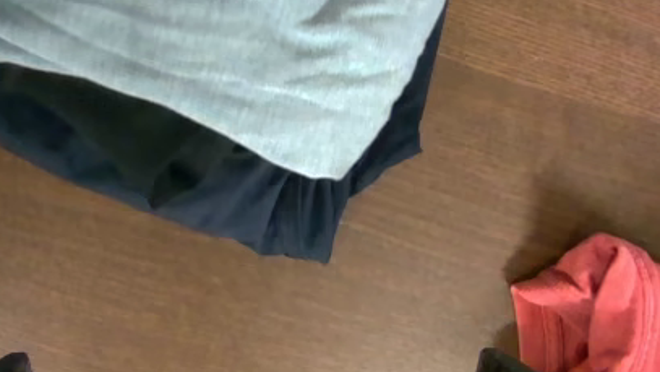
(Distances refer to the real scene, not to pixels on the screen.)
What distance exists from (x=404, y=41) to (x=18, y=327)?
243 millimetres

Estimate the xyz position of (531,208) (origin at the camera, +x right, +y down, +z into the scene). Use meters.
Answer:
(0.112, 0.013, 0.314)

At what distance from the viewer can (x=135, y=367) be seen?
27.8cm

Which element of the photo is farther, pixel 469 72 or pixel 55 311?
pixel 469 72

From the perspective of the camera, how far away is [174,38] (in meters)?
0.181

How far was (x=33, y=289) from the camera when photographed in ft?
0.862

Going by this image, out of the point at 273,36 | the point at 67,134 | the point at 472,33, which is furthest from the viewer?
the point at 472,33

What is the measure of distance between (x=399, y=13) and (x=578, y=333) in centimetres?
21.4

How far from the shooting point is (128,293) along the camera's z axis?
27.3 cm

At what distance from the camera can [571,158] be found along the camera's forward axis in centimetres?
31.5

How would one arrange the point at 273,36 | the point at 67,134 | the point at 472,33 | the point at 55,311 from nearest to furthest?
1. the point at 273,36
2. the point at 67,134
3. the point at 55,311
4. the point at 472,33

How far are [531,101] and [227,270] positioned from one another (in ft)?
0.626

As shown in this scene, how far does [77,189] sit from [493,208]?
22.9 cm

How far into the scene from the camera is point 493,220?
310 mm

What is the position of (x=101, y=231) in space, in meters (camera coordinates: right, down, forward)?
(-0.122, 0.024, 0.267)

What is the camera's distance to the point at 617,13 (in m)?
0.311

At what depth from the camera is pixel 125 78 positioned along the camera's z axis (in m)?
0.184

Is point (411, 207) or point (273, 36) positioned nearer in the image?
point (273, 36)

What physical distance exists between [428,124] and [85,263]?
201 mm

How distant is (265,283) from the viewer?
288mm

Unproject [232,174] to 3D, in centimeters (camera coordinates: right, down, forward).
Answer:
(-4.5, -0.5, 23.8)

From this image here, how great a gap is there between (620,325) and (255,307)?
0.610 feet

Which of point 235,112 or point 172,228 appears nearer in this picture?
point 235,112
